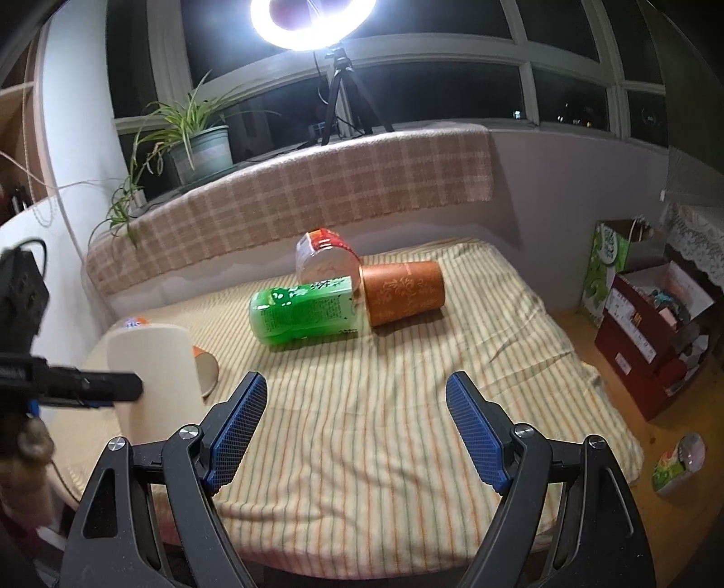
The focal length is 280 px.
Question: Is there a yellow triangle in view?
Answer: no

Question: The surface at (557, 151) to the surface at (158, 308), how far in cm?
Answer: 88.8 centimeters

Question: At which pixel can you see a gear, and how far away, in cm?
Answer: not in the image

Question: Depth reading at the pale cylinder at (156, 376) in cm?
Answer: 13.0 centimeters

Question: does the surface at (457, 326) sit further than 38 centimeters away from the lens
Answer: no

